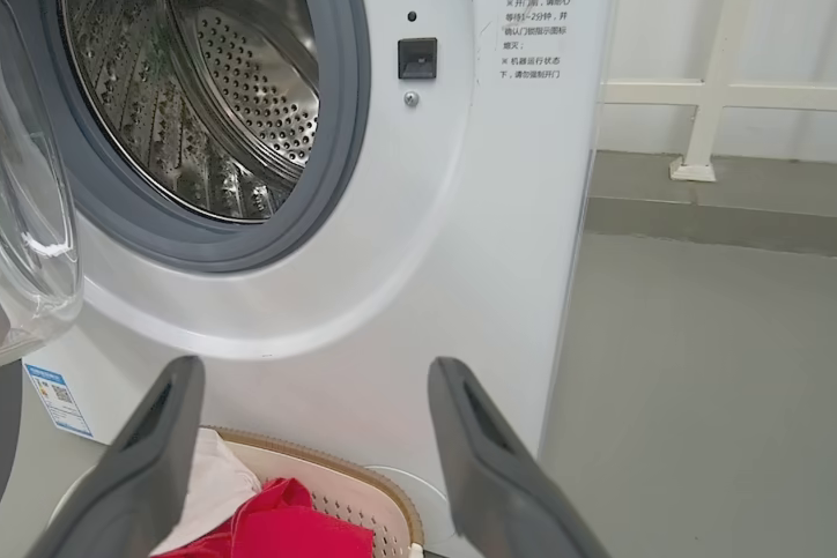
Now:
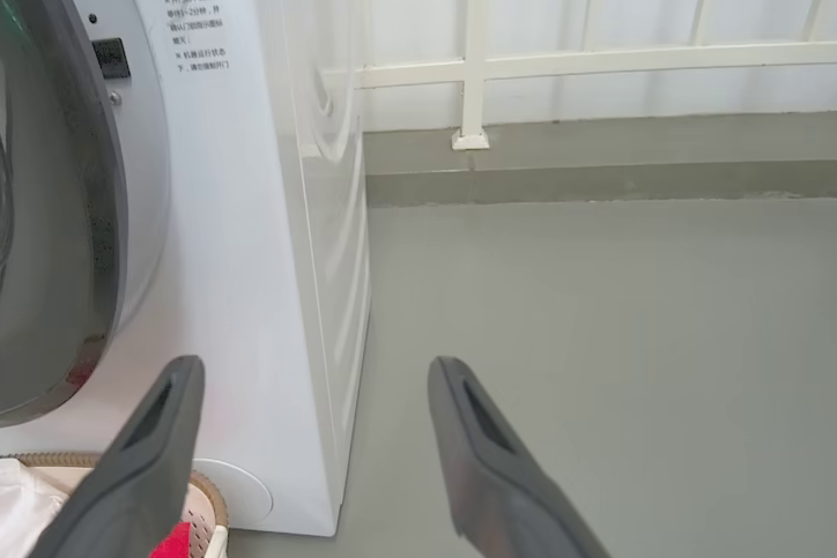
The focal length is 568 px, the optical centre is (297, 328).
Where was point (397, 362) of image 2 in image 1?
[588, 402]
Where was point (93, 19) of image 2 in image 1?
[412, 16]
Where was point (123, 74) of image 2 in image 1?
[427, 75]
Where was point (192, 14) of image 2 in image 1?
[534, 19]
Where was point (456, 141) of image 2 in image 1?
[676, 169]
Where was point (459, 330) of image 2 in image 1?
[664, 380]
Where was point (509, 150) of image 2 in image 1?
[736, 186]
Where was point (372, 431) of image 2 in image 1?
[558, 472]
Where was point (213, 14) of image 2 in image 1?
[558, 20]
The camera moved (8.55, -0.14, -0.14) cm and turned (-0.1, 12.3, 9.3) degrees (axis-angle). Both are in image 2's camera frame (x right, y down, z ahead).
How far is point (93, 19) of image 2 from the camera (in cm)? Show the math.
Match in image 1: (412, 16)
Lens distortion: small
Without the rotation = (412, 16) rotated by (0.1, -12.3, -9.3) degrees = (238, 13)
Shift in x = 238 - 93 = 145 px
Pixels from centre = 238 - 297 = -59 px
Depth = (focal length * move right - pixels from centre * move ahead) / shift = (568 * 8.55 - (-59) * (-0.14)) / 145 = (4856.4 - 8.26) / 145 = 4848.14 / 145 = 33.4 cm
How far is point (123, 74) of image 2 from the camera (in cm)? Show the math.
Match in image 1: (427, 75)
Lens distortion: small
Without the rotation = (427, 75) rotated by (0.1, -12.3, -9.3) degrees = (262, 71)
Shift in x = 262 - 123 = 139 px
Pixels from centre = 262 - 297 = -35 px
Depth = (focal length * move right - pixels from centre * move ahead) / shift = (568 * 8.55 - (-35) * (-0.14)) / 139 = (4856.4 - 4.9) / 139 = 4851.5 / 139 = 34.9 cm
